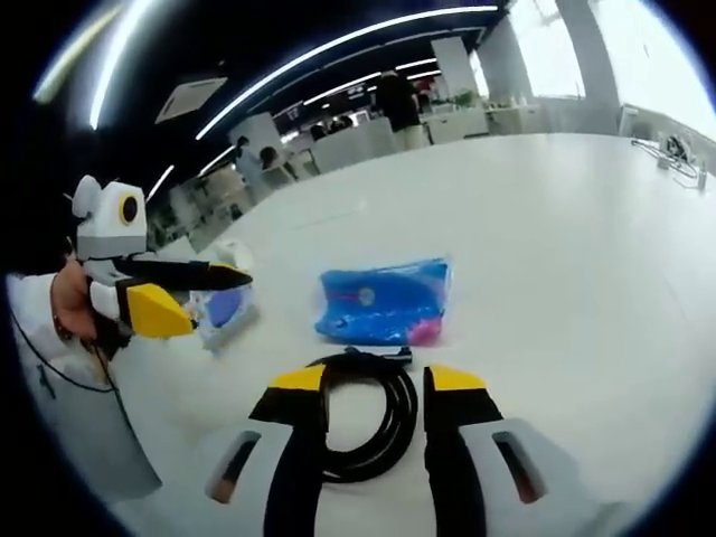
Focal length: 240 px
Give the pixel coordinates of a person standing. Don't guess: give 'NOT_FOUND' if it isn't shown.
(x=394, y=101)
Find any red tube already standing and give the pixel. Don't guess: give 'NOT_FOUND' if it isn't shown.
NOT_FOUND
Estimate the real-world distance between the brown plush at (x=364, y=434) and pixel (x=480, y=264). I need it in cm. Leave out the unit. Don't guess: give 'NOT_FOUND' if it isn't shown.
NOT_FOUND
